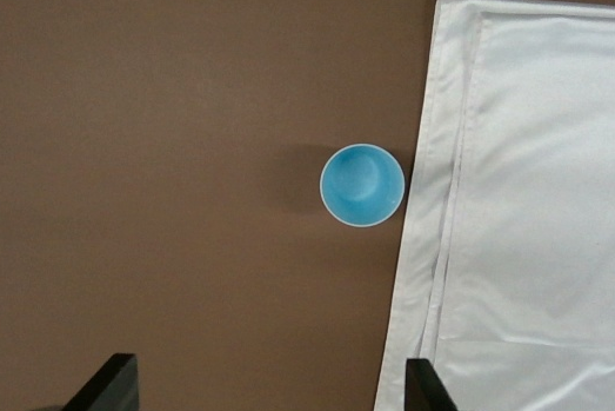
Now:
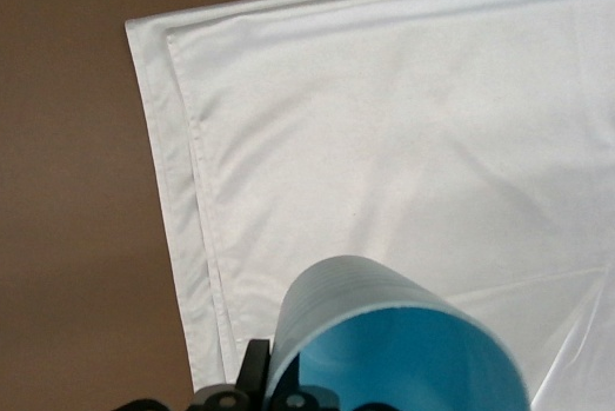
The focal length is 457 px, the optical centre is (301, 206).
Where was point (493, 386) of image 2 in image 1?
out of view
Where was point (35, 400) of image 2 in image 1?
[223, 345]
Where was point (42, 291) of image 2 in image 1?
[265, 240]
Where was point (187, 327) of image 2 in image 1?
[395, 312]
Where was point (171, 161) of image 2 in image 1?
[433, 145]
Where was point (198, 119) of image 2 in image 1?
[476, 110]
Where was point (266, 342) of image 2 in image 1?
on the gripper
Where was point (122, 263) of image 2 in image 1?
[353, 233]
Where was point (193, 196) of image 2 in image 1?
[446, 185]
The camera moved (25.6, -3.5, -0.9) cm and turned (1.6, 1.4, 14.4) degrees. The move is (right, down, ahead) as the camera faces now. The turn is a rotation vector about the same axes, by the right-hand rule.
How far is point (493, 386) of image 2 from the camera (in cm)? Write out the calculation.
In image 1: out of view, so can't triangulate
Depth ~ 15.7 cm
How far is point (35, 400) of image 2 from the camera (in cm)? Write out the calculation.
In image 1: (223, 345)
Lens distortion: small
With the camera's turn undone = (223, 345) rotated by (-1.6, -1.4, -14.4) degrees = (250, 376)
Disparity in x = 250 - 35 = 215 px
Pixels from centre = 250 - 301 = -51 px
Depth = (focal length * move right - pixels from centre * move ahead) / disparity = (457 * 25.6 - (-51) * (-0.9)) / 215 = (11699.2 - 45.9) / 215 = 11653.3 / 215 = 54.2 cm
